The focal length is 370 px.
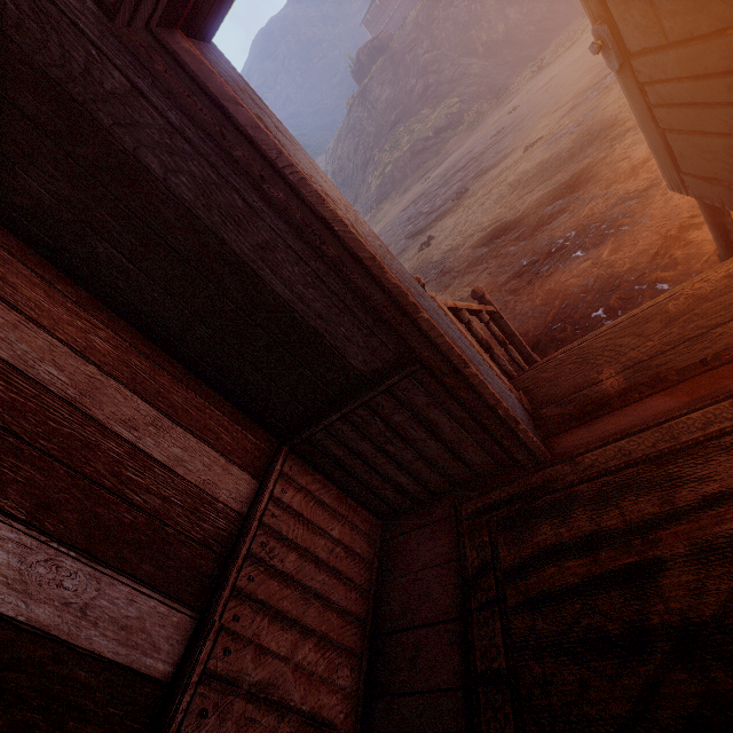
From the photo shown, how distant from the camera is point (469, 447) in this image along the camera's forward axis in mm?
1881

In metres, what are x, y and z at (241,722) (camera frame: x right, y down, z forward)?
(-0.44, 1.24, 1.28)

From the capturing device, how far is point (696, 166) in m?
2.13

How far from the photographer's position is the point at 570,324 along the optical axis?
3.86 meters

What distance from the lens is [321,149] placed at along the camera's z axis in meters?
60.6

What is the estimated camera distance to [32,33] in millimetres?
1167

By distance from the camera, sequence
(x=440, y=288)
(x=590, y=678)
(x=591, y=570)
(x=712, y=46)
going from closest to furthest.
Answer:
(x=590, y=678)
(x=591, y=570)
(x=712, y=46)
(x=440, y=288)

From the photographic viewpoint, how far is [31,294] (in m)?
1.52

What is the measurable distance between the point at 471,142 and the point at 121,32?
20.5 metres

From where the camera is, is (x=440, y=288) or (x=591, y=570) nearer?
(x=591, y=570)

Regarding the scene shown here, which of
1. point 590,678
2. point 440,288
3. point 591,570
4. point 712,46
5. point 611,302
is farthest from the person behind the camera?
point 440,288

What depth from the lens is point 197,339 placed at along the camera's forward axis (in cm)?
177

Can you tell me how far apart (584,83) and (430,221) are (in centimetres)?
542

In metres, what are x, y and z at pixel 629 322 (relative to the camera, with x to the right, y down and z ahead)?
(1.43, -0.24, 1.99)

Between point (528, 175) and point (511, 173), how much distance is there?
107cm

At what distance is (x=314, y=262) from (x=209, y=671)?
5.04 ft

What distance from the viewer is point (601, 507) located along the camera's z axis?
4.85 feet

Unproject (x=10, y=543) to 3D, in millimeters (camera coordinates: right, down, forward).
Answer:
(-1079, 537, 1112)

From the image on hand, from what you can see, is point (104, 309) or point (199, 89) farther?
point (104, 309)

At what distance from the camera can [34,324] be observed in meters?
1.47

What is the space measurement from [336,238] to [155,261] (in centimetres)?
83

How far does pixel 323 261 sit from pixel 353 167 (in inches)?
1405
